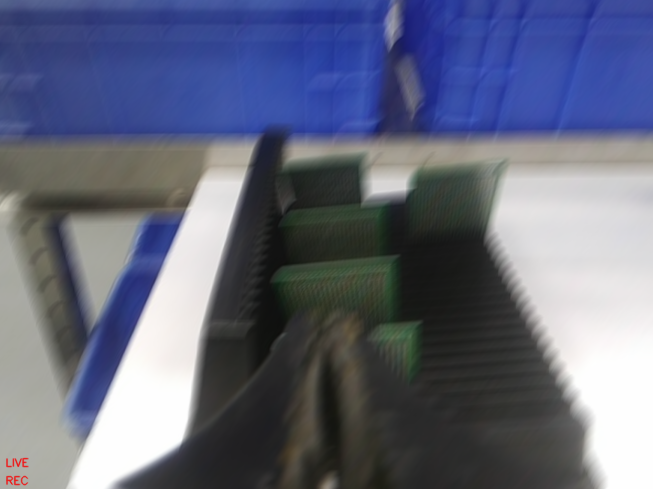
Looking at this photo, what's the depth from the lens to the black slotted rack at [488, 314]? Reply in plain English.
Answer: Roughly 334 mm from the viewpoint.
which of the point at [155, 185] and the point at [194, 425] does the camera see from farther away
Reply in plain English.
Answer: The point at [155, 185], I'd say.
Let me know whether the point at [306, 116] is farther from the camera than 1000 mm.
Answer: No.
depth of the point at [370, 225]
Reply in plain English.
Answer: Close to 327 mm.
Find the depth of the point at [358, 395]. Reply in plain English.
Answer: The camera is 86 mm from the point at [358, 395].
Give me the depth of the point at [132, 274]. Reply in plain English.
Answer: It's about 972 mm away.
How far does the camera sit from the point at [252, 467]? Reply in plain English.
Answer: Depth: 62 mm.
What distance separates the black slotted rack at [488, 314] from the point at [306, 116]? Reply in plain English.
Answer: Somewhere around 311 mm.
